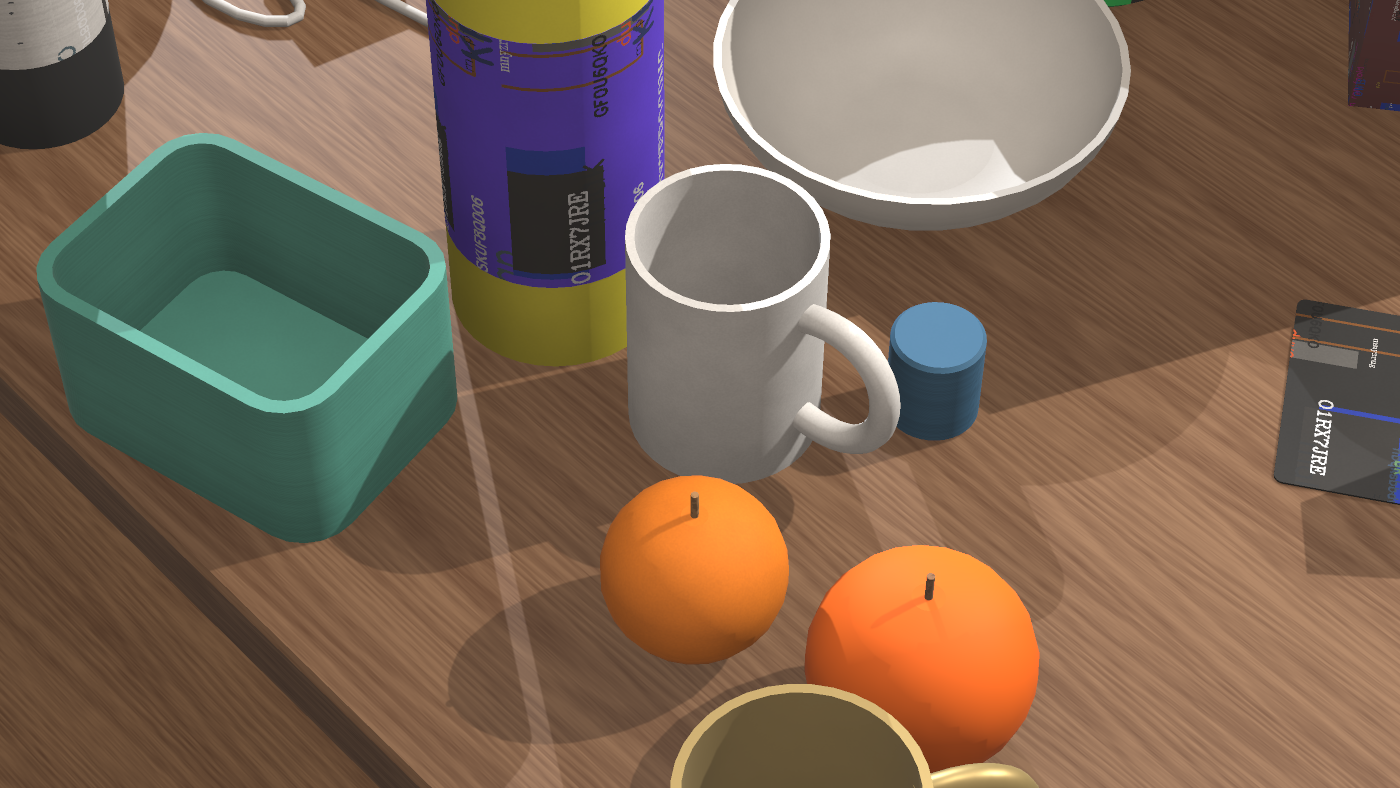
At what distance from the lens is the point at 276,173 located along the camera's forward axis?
96.0 cm

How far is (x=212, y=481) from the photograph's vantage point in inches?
37.04

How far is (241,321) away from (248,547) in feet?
0.323

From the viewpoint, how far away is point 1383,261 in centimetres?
102.7

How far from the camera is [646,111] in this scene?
3.034ft

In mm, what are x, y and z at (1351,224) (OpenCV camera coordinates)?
(237, -62, 1039)

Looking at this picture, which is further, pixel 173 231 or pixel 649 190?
pixel 173 231

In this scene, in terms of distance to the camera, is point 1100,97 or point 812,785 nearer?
point 812,785

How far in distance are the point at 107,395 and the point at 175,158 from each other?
0.086 meters

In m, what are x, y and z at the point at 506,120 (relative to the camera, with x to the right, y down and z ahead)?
(-0.061, -0.087, 0.905)

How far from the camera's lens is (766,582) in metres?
0.880

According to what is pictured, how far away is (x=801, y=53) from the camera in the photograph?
107.7cm

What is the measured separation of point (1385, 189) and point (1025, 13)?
5.87 inches

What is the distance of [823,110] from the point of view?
3.512ft

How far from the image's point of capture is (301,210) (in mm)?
965

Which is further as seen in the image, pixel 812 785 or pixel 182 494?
pixel 182 494

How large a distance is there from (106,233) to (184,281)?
0.058 m
